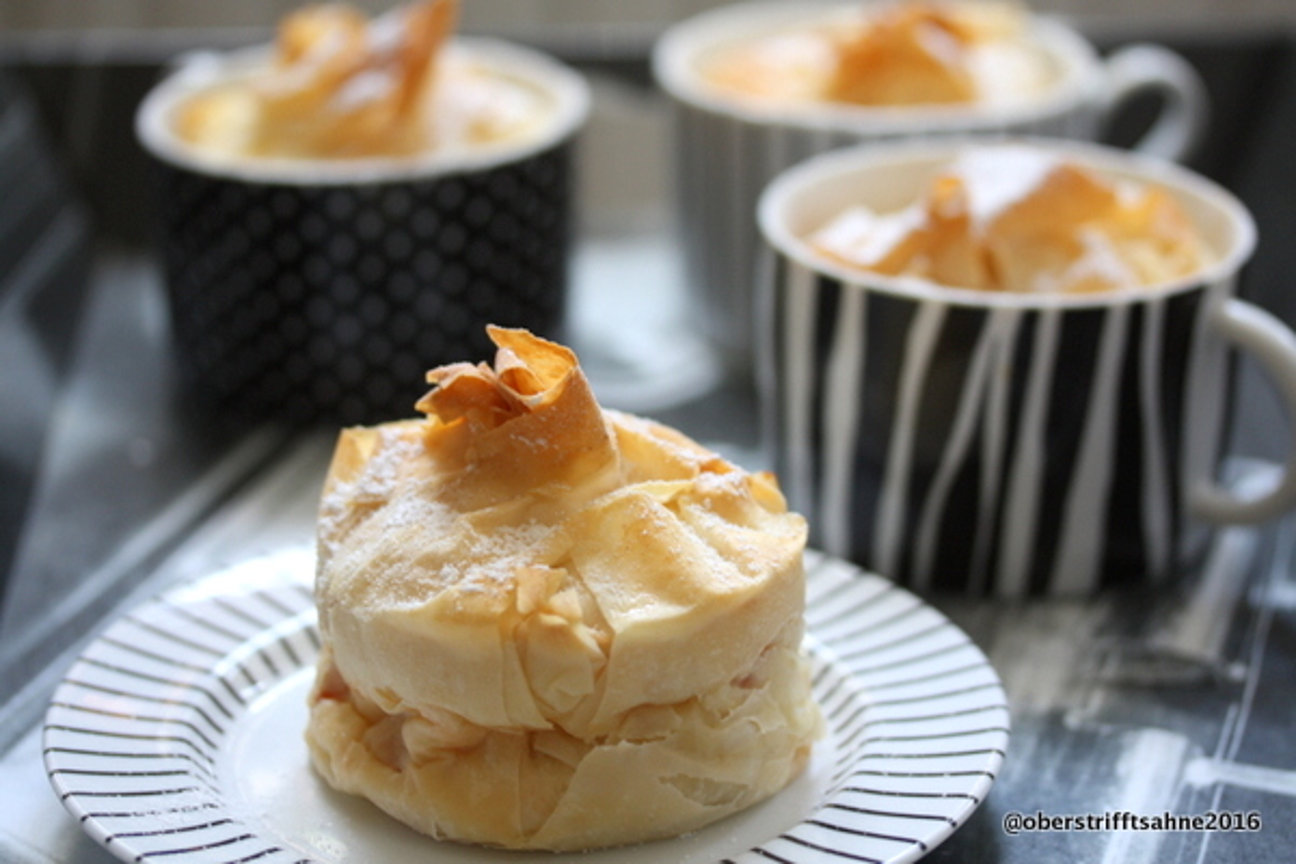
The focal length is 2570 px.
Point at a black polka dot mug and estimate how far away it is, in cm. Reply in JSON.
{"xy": [357, 253], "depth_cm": 55.8}
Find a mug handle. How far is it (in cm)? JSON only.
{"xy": [1171, 91], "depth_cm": 63.6}
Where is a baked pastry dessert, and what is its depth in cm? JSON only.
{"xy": [554, 618], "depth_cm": 40.9}
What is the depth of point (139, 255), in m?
0.666
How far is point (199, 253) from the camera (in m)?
0.568
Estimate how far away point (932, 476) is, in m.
0.507
